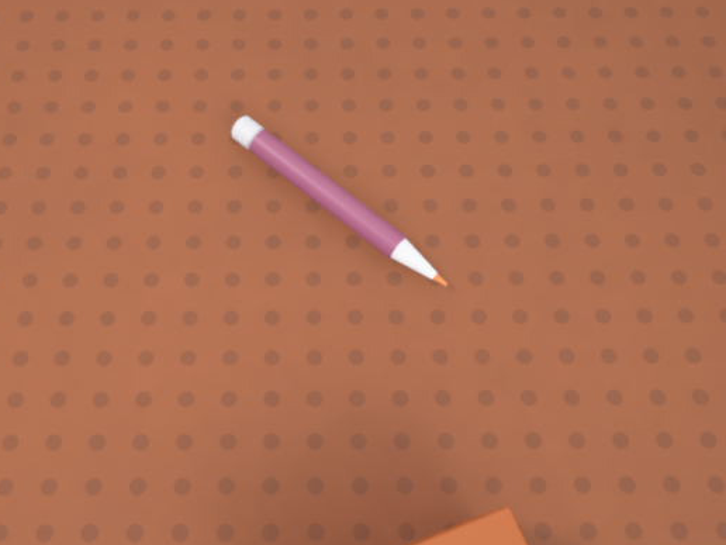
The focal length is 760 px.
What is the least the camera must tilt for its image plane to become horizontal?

23°.

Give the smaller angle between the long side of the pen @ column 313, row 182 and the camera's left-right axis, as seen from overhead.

39°.

